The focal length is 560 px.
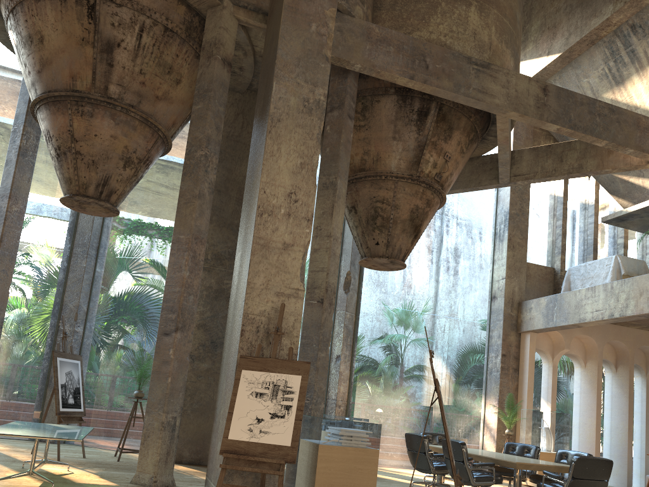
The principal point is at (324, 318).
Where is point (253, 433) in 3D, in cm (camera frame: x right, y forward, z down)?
(-64, 502, 103)

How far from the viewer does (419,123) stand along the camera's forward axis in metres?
8.67

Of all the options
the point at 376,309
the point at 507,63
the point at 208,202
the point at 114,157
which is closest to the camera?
the point at 208,202

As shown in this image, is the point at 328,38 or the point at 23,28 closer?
the point at 328,38

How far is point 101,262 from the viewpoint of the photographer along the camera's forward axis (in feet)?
118

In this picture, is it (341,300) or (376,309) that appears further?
(376,309)

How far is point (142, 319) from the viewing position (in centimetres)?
3842

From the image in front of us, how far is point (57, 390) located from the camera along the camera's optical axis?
317 inches

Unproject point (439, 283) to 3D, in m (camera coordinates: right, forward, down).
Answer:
(11.39, 55.17, -3.47)

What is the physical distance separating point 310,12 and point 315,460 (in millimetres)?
5055

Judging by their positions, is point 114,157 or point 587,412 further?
point 587,412

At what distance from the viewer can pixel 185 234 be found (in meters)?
7.05

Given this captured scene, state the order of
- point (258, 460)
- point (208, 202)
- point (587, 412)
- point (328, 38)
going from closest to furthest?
point (258, 460)
point (328, 38)
point (208, 202)
point (587, 412)

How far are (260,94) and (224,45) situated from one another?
1.27m

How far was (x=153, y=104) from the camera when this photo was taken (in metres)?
7.86

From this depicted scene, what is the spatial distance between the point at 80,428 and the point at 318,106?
4847mm

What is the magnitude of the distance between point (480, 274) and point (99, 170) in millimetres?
53250

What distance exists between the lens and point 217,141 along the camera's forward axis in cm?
742

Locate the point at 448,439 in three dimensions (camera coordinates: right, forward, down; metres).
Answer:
(1.22, 5.48, 1.19)

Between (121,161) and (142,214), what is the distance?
4231 centimetres

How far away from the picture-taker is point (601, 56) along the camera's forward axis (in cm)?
1189

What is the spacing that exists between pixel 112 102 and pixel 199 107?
4.01 feet

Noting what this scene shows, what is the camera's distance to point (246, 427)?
505cm
